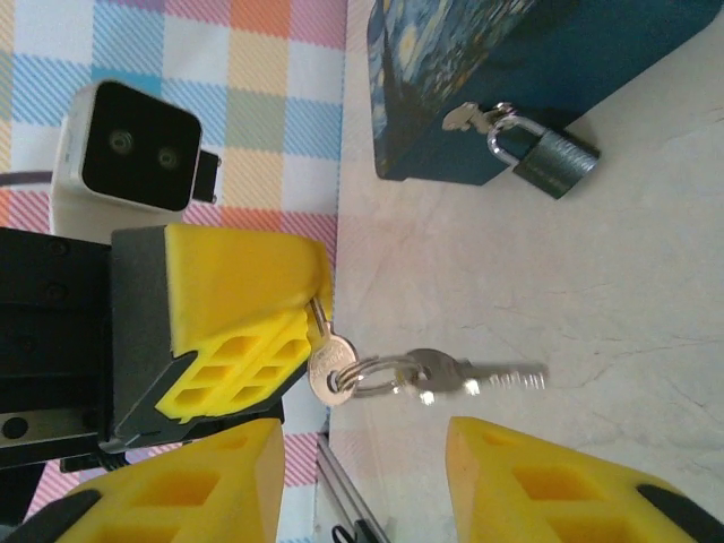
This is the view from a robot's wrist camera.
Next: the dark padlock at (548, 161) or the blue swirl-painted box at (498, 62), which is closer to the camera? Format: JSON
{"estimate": "blue swirl-painted box"}
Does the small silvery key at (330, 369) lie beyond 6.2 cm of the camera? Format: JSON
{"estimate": true}
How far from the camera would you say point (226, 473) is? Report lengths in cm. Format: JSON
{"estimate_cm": 6.8}
